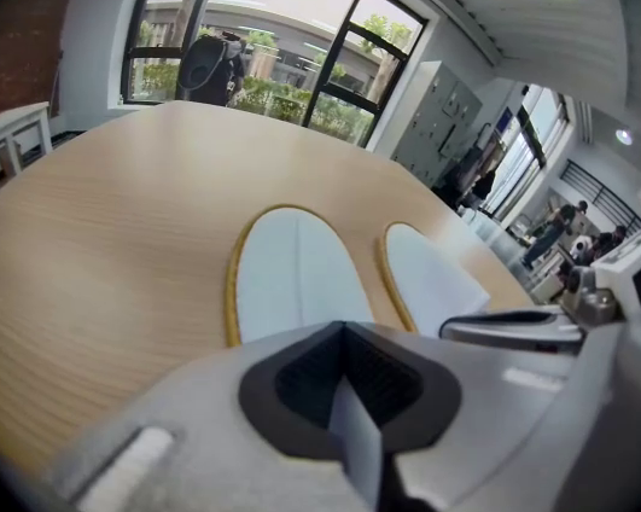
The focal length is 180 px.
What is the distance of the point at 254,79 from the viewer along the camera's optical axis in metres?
1.43

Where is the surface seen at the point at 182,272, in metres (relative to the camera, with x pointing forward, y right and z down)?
(0.109, -0.093, 0.013)

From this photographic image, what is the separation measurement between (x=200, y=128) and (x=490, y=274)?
0.66m

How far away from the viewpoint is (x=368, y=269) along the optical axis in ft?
0.55

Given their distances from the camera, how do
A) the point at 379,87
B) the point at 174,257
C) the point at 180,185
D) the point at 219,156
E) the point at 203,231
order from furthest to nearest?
1. the point at 379,87
2. the point at 219,156
3. the point at 180,185
4. the point at 203,231
5. the point at 174,257

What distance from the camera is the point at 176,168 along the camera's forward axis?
0.18 m

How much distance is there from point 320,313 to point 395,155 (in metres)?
2.08

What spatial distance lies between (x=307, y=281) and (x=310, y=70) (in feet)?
8.09

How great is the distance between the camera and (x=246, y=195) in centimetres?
18.9

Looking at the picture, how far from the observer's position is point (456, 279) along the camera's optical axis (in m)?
0.21

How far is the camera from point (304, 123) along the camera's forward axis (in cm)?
184.8

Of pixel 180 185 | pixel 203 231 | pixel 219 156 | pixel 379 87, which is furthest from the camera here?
pixel 379 87

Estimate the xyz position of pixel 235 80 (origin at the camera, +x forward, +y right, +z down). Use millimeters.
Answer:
(1079, -779, -1492)

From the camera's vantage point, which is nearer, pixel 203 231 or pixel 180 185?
pixel 203 231

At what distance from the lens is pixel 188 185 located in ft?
0.54

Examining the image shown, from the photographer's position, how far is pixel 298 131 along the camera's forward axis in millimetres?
507

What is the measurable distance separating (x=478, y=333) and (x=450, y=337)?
0.03 m

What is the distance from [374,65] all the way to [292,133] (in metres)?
2.20

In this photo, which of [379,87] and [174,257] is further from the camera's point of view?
[379,87]

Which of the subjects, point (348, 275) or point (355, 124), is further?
point (355, 124)

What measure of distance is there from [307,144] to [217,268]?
41.6 cm

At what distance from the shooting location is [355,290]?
0.15 meters

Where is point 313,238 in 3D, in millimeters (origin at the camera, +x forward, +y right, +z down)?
(164, -7, -16)
